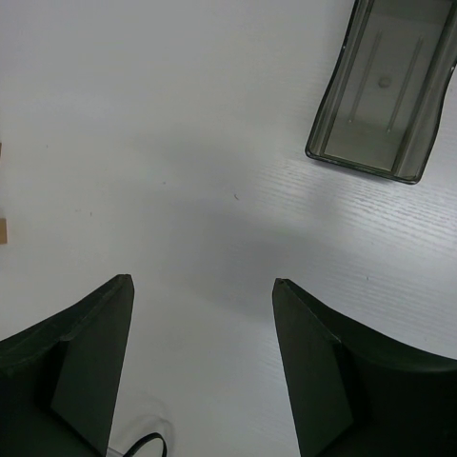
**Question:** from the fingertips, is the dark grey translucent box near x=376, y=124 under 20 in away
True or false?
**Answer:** True

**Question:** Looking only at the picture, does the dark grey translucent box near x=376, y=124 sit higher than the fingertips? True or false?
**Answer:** True

